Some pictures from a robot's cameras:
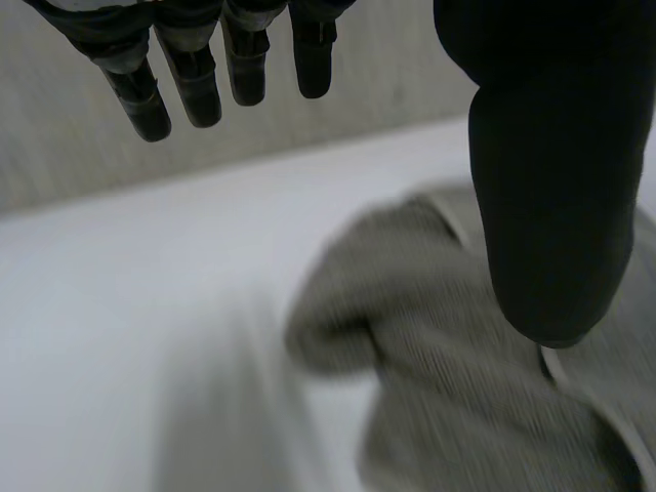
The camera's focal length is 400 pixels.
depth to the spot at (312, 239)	540 mm
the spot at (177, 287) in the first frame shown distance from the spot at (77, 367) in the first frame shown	131 mm
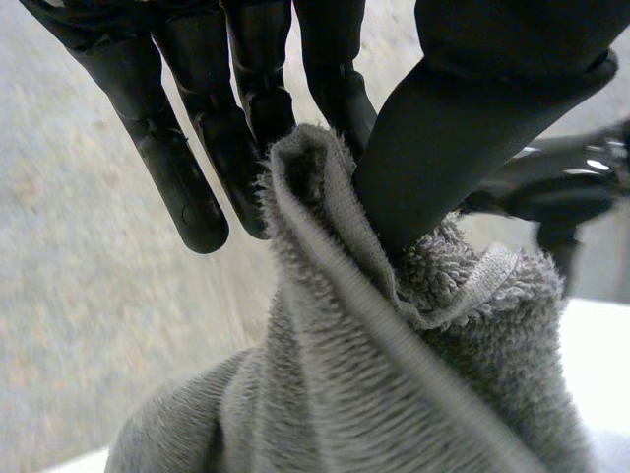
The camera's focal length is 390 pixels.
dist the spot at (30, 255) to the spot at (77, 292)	82 mm
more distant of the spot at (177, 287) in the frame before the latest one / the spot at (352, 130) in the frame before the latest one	The spot at (352, 130) in the frame before the latest one
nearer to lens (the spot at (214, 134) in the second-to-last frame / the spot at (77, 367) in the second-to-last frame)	The spot at (77, 367) in the second-to-last frame
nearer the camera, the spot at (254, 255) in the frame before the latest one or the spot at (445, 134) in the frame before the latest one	The spot at (254, 255) in the frame before the latest one
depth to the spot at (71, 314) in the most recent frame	576 mm
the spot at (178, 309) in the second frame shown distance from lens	633 mm
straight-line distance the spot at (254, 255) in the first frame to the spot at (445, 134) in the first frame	474 mm
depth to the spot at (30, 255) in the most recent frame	558 mm
